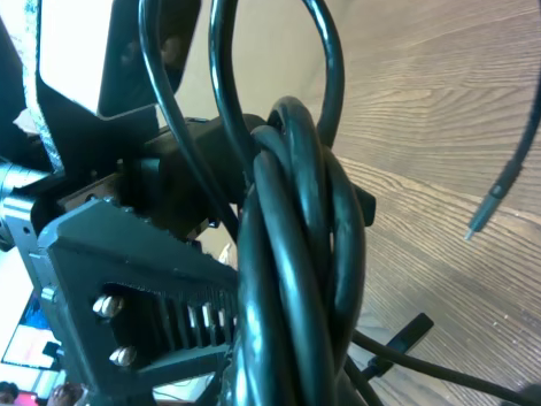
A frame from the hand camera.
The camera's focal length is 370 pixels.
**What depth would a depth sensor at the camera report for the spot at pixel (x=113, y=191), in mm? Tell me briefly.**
The depth of the spot at pixel (x=113, y=191) is 141 mm.

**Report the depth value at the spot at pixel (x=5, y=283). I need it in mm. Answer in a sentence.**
Measured from the camera, the spot at pixel (x=5, y=283) is 2621 mm away.

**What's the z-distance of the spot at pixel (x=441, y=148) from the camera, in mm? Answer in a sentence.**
Looking through the camera, the spot at pixel (x=441, y=148) is about 423 mm away.

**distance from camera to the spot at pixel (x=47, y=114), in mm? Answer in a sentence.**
By my estimate, the spot at pixel (x=47, y=114) is 129 mm from the camera.

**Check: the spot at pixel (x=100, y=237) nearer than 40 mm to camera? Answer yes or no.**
no

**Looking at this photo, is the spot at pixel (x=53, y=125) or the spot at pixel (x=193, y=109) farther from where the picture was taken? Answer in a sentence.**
Depth comparison of the spot at pixel (x=53, y=125) and the spot at pixel (x=193, y=109): the farther is the spot at pixel (x=193, y=109).

